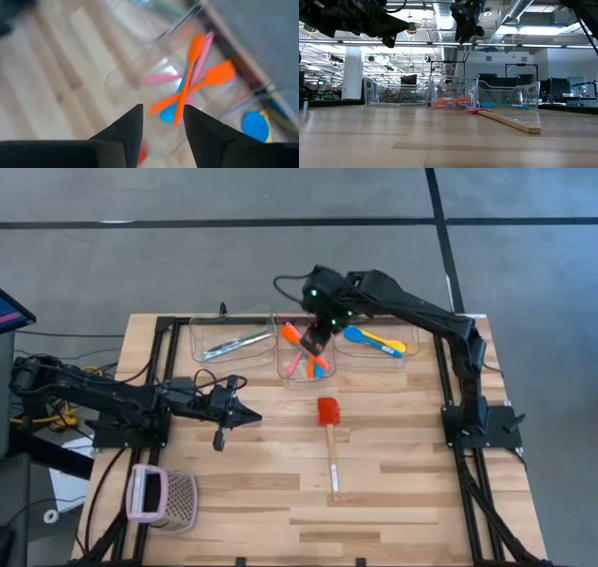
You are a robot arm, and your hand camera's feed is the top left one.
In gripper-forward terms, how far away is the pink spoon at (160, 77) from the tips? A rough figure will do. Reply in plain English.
Approximately 0.24 meters.
